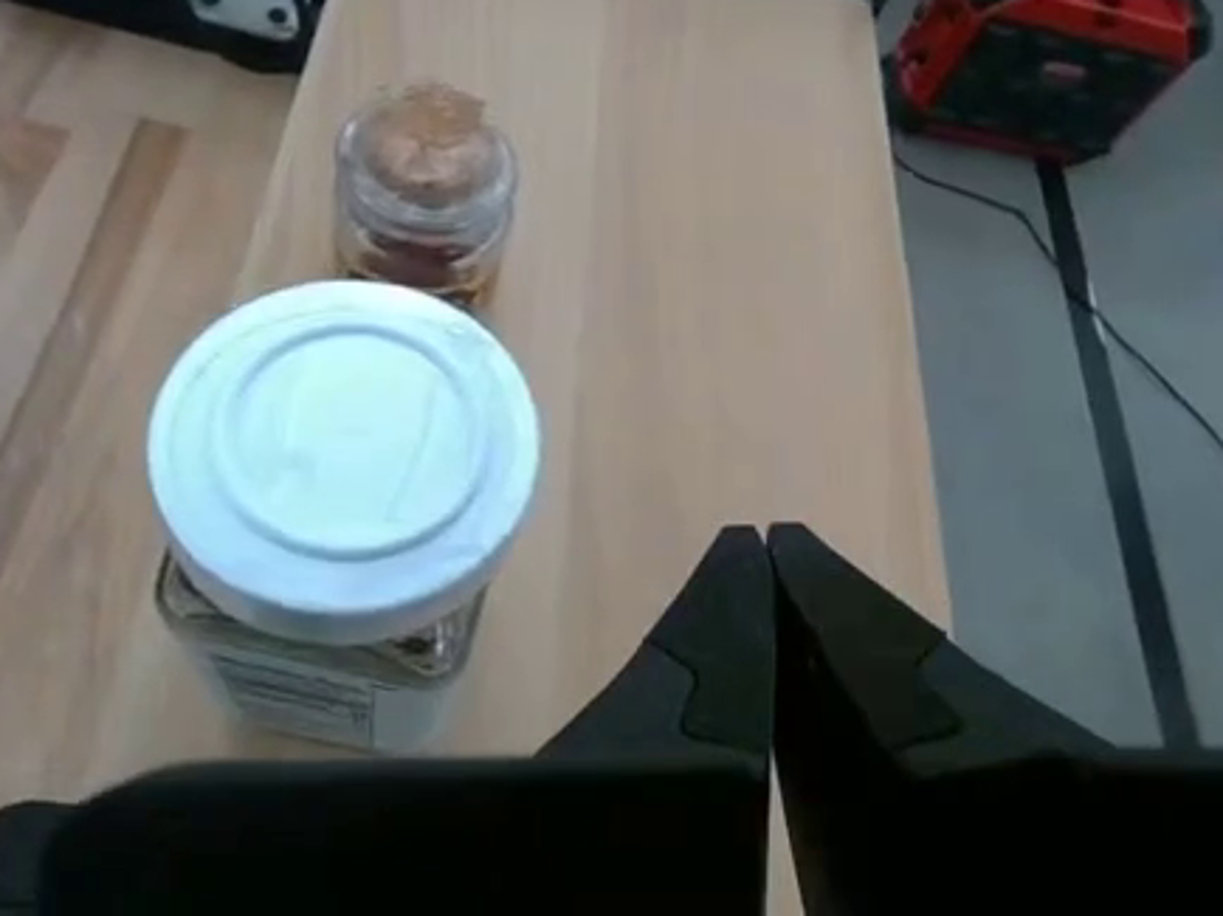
Considering only the image's vertical axis, the way the jar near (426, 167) lies from the white lid is up.
Pushing the jar to the white lid moves it, in depth from the camera, closer
With the camera unmoved, the horizontal direction the white lid must move in to be centred is right.
